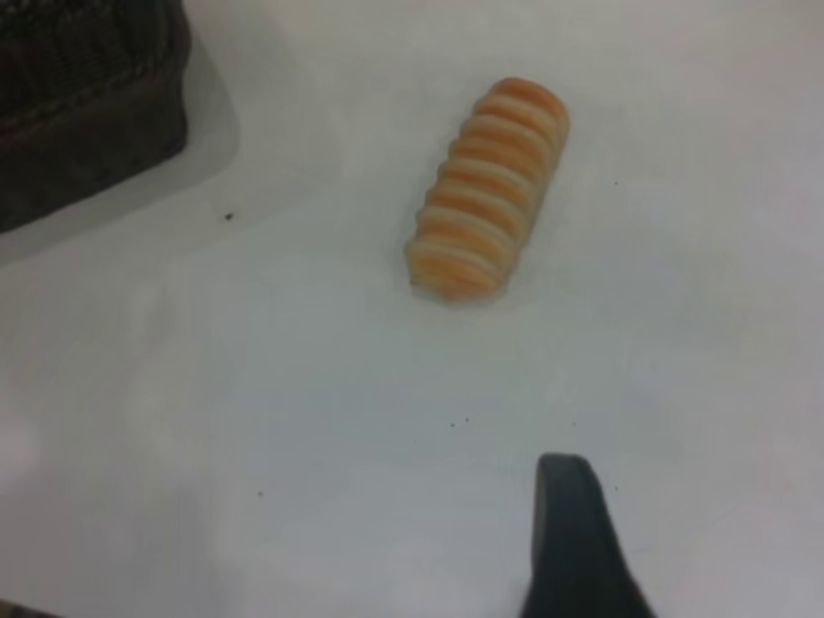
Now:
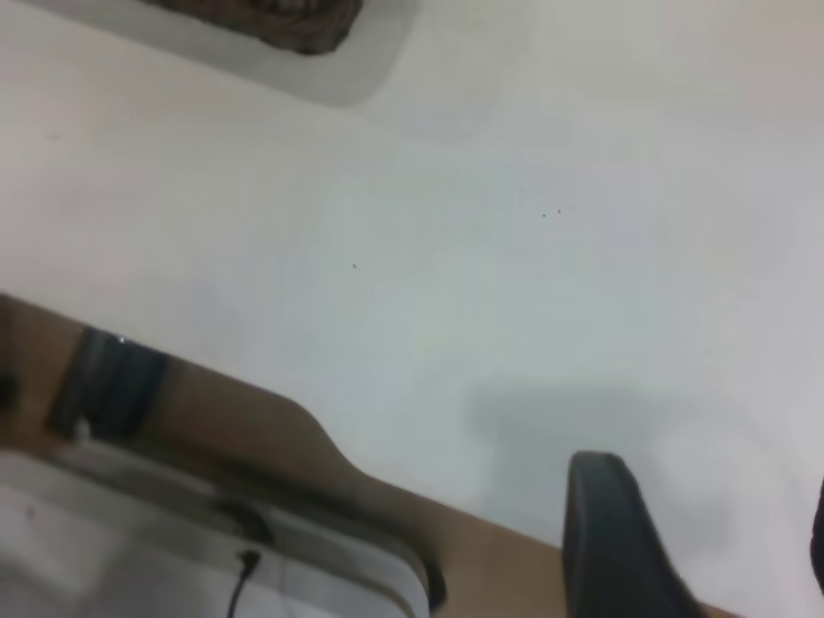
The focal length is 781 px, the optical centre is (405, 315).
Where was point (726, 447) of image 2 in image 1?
out of view
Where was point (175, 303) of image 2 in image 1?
[67, 555]
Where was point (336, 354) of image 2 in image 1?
[242, 596]
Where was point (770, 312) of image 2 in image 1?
[690, 505]
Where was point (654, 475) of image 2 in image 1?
out of view
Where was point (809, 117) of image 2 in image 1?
[691, 310]
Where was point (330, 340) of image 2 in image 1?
[234, 580]
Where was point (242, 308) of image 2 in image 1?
[139, 553]
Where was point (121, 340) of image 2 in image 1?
[8, 602]
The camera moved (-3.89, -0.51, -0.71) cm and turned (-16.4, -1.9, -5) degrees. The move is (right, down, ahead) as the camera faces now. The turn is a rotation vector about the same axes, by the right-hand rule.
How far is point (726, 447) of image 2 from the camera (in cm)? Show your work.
Match in image 1: out of view, so can't triangulate
Depth ≈ 42.7 cm
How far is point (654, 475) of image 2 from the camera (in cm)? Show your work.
Match in image 1: out of view, so can't triangulate
Depth ≈ 42.9 cm
